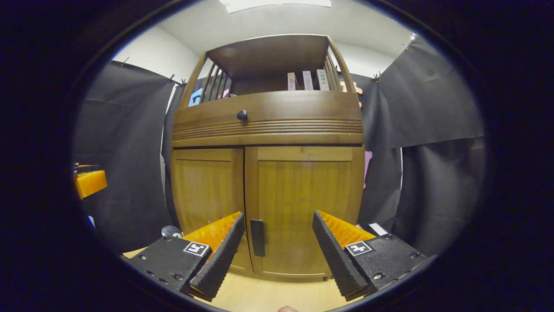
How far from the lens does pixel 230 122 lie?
0.31 meters

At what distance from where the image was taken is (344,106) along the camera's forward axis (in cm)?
27.9

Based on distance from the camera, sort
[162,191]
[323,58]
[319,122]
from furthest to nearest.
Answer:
[162,191] > [323,58] > [319,122]

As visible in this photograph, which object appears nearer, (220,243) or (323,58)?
(220,243)

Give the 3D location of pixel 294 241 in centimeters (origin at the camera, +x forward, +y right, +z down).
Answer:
(29.1, 4.0, 23.1)

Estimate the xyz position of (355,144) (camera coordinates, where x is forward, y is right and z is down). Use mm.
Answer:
(273, 170, -36)

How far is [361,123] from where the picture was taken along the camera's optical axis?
10.69 inches

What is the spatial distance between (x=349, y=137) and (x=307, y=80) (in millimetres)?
425

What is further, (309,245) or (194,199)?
(194,199)

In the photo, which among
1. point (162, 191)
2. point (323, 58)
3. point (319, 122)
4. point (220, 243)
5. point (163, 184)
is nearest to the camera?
point (220, 243)

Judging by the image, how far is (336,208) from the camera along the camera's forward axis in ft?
0.91

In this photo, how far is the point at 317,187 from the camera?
0.933 ft

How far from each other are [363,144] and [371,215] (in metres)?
0.93

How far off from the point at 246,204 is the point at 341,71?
0.51 meters

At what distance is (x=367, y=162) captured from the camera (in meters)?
0.80

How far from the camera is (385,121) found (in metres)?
0.80

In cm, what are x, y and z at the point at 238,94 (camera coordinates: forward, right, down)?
(73.3, -24.1, -43.7)

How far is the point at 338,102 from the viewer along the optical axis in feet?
0.93

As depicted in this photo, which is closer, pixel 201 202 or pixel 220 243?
pixel 220 243

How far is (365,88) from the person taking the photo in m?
0.84

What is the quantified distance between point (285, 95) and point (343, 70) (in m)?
0.23

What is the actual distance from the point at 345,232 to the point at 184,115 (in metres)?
0.47

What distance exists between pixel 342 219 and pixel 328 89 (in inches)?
21.14
